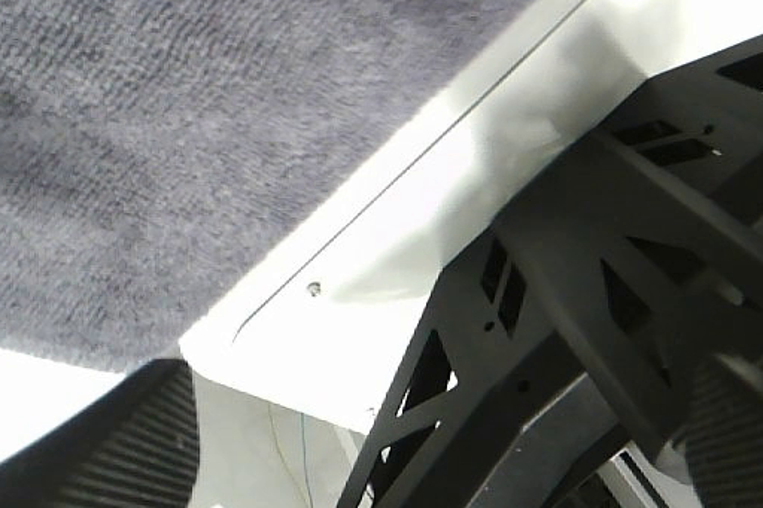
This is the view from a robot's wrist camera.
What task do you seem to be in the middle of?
Possibly handling or folding a towel
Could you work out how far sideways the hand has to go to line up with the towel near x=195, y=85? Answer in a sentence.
Compared with the fingertips, the towel near x=195, y=85 sits off to the side by 4.5 centimeters left.
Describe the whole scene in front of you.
A grey, fuzzy cloth lies across a white surface at the upper left. A dark frame with angular cutouts fills much of the right side, and dark ridged gripper fingers show at the lower corners. Below the edge of the white surface, a pale area with a couple of thin wires or cords is visible.
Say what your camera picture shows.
It shows a grey fuzzy cloth on a white surface beside a dark frame with cutouts, with ridged gripper fingers at the lower corners.
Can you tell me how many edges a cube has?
12 edges
